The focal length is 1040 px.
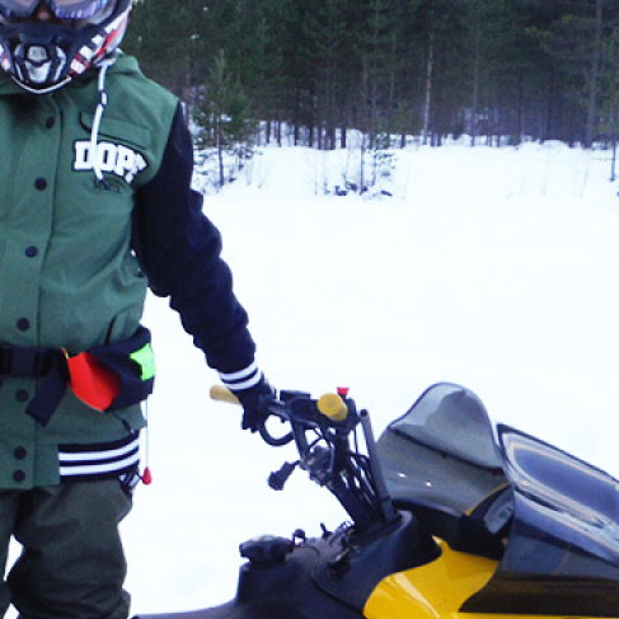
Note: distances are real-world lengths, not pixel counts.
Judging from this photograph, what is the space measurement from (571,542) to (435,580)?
0.24m

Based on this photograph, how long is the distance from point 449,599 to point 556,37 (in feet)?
91.0

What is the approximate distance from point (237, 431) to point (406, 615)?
3.29 metres

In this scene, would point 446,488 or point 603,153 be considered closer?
point 446,488

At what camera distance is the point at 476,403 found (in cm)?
200

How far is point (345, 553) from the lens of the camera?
6.13 ft

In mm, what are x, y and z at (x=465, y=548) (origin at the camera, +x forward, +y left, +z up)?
(1816, -274, -421)

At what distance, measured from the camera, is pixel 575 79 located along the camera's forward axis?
30.8 m

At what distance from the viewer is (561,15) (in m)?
29.4

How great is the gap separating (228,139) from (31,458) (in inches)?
678

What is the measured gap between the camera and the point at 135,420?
6.47 ft

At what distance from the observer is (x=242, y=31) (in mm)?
22195

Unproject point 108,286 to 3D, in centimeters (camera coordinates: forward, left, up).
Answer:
(191, 37, 4)

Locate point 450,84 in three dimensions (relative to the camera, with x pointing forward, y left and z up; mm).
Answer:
(33947, -4381, 6996)

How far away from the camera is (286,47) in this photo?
92.3 feet

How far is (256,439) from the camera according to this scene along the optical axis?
4821 mm

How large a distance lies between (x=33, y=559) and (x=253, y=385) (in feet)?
1.83

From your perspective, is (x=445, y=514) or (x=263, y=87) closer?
(x=445, y=514)

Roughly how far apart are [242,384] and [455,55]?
106 ft

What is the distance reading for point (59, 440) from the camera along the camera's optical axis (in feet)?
6.10
